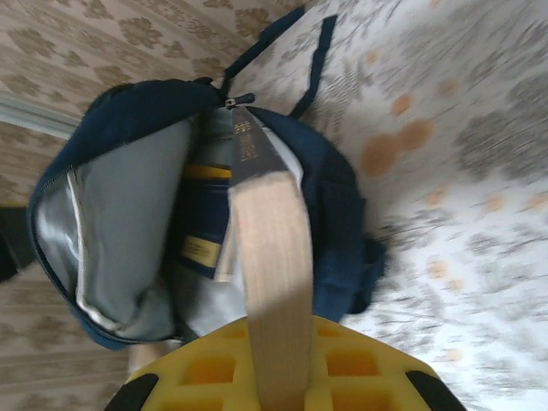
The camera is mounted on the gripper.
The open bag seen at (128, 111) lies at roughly 295 millimeters from the camera.
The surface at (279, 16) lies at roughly 547 millimeters from the camera.
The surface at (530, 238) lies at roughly 239 millimeters from the camera.
